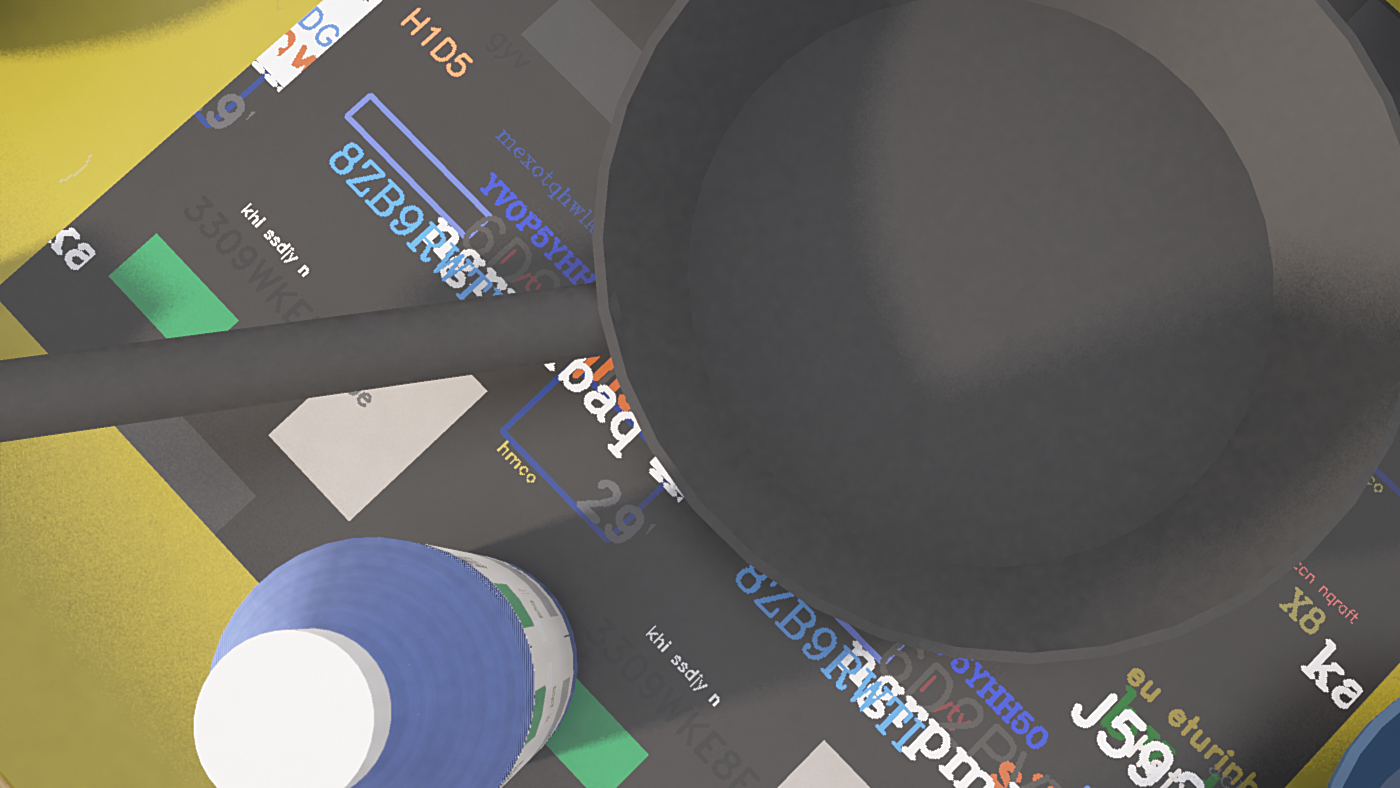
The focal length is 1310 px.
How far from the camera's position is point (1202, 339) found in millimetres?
413

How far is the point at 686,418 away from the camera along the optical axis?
0.385m

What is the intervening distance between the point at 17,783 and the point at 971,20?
0.380 meters

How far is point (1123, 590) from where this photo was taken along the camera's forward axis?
379mm

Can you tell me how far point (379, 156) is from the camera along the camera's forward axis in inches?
16.72

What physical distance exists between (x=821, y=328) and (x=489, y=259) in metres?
0.108

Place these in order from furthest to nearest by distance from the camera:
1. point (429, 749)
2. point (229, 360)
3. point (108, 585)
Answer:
point (108, 585)
point (229, 360)
point (429, 749)

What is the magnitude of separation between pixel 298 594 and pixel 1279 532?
267 mm

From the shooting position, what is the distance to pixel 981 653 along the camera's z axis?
35.7 centimetres

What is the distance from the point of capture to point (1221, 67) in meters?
0.415

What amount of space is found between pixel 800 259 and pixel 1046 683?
0.496ft

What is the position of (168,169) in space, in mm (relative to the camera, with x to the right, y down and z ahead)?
(-172, -72, 424)

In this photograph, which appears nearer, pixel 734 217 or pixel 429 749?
pixel 429 749

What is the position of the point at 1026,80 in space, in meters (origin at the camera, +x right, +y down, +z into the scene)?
(0.106, -0.102, 0.425)

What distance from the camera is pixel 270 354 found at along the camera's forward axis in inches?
13.86

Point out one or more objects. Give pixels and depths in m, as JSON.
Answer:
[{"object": "pan", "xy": [941, 308], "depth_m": 0.414}]

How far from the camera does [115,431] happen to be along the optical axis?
411 millimetres

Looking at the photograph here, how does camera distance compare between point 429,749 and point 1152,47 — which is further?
point 1152,47
